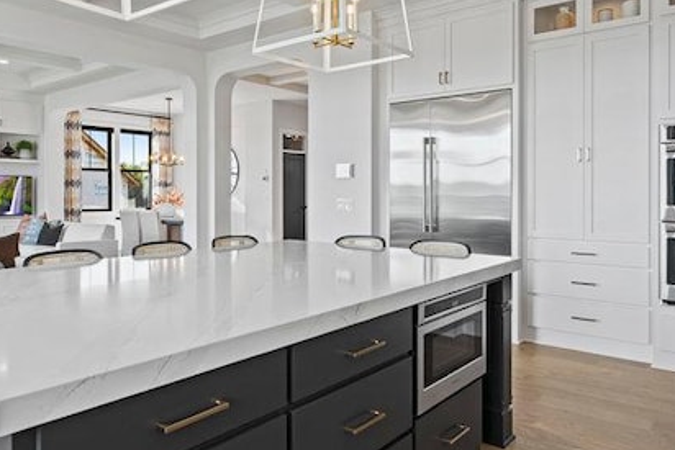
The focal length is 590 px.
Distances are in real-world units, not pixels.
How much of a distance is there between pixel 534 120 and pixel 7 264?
5155 mm

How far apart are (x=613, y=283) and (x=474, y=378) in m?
2.16

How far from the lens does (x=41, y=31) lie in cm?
486

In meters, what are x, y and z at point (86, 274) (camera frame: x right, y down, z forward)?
(-0.95, 0.18, 2.18)

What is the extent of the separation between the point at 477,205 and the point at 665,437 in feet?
7.09

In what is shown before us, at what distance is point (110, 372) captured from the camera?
3.42 ft

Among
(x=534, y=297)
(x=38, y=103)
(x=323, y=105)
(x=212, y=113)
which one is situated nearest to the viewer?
(x=534, y=297)

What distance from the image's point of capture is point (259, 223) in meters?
10.1

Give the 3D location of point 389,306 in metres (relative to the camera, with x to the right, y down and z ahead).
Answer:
(0.16, 0.25, 1.83)

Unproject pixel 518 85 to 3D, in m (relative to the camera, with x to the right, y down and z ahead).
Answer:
(1.36, -1.05, 4.42)

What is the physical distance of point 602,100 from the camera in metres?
4.15

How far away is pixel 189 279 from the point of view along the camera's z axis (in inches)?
82.4

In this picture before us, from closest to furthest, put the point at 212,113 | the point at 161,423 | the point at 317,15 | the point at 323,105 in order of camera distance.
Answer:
the point at 161,423 → the point at 317,15 → the point at 323,105 → the point at 212,113

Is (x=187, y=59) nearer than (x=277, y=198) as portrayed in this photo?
Yes

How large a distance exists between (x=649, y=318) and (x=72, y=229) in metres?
5.86

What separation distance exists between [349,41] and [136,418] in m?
2.28

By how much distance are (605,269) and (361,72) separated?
2552 millimetres

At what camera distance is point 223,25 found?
5.60 m

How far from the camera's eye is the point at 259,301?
168 cm

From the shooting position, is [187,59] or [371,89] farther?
[187,59]

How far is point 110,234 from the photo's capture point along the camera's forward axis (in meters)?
6.50

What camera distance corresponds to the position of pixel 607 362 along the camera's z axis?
161 inches
